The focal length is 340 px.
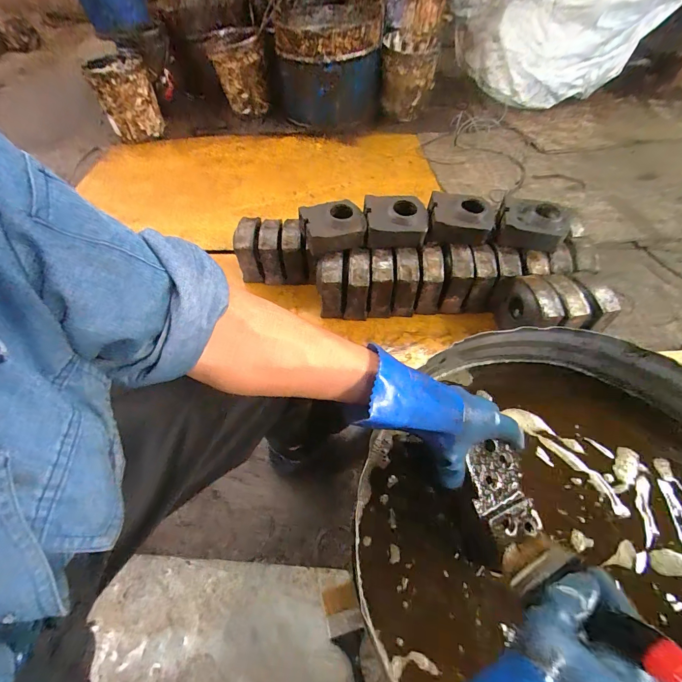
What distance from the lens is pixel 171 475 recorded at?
0.41 metres

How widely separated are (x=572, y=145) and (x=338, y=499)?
1.98m

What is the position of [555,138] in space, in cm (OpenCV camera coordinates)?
(105.0, -99.2, 168.9)

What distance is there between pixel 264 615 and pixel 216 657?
0.10 meters

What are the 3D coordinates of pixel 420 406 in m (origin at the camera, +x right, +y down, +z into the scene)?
(0.080, 0.066, 0.345)

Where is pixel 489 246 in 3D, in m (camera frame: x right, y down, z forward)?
(0.447, -0.285, 1.036)

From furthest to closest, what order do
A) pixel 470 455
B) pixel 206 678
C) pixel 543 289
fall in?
1. pixel 543 289
2. pixel 206 678
3. pixel 470 455

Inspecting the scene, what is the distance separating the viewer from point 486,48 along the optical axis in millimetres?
1953

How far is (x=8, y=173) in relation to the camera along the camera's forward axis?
0.629 ft

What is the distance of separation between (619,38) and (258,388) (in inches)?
96.01

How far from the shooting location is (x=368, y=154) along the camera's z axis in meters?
1.74

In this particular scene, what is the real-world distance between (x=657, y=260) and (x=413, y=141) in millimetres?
1201

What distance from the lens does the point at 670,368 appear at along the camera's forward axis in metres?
0.52

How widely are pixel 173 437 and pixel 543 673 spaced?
0.38 meters

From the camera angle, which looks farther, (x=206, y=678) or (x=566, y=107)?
(x=566, y=107)

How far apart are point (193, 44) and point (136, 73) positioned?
37.4cm

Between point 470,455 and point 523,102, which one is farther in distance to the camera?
point 523,102

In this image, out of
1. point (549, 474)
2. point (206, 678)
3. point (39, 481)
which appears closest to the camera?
point (39, 481)

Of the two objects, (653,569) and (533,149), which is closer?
(653,569)

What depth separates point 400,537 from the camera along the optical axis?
46.4 cm

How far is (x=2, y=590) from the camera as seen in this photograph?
176mm

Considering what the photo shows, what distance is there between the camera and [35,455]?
203 millimetres

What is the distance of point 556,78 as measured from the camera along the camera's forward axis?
6.013ft
